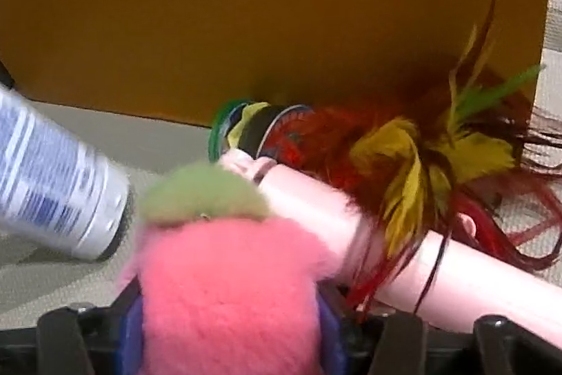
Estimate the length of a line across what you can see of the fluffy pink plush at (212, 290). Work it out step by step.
Real size ≈ 3.9 cm
Opposite edges: (140, 289), (318, 292)
Size in the image = sqrt((318 - 140)^2 + (292 - 289)^2) = 178 px
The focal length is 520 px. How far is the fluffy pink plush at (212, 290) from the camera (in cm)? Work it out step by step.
Depth = focal length * real size / size in the image = 520 * 3.9 / 178 = 11.4 cm
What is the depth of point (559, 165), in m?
0.18
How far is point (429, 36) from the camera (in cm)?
15.2
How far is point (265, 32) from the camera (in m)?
0.18
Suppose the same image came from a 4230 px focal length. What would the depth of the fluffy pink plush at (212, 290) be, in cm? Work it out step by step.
Depth = focal length * real size / size in the image = 4230 * 3.9 / 178 = 92.7 cm
